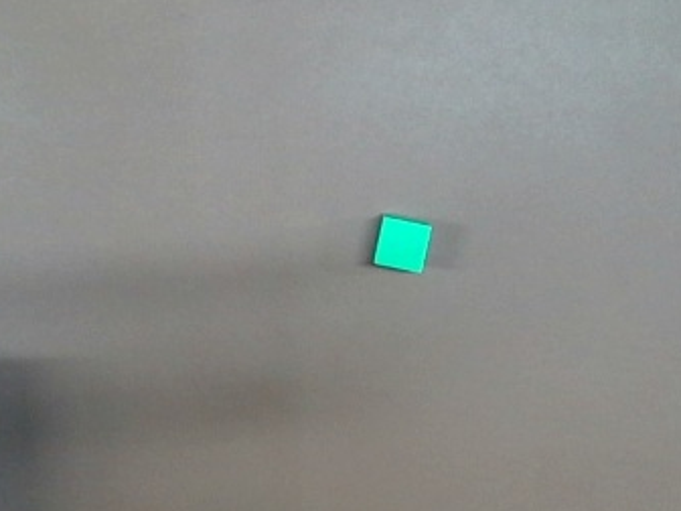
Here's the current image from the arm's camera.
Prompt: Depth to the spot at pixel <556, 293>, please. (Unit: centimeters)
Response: I'd estimate 60cm.

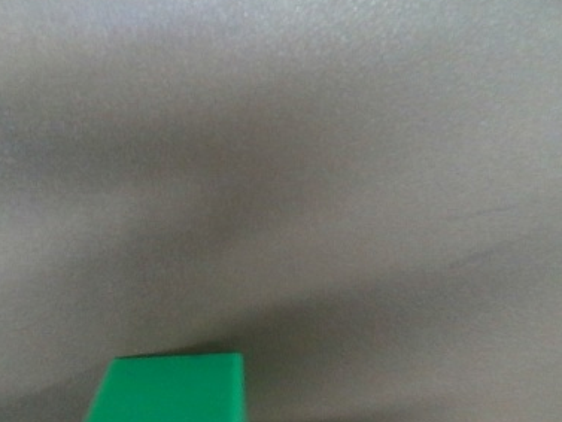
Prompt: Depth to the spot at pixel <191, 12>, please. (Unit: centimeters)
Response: I'd estimate 13cm.

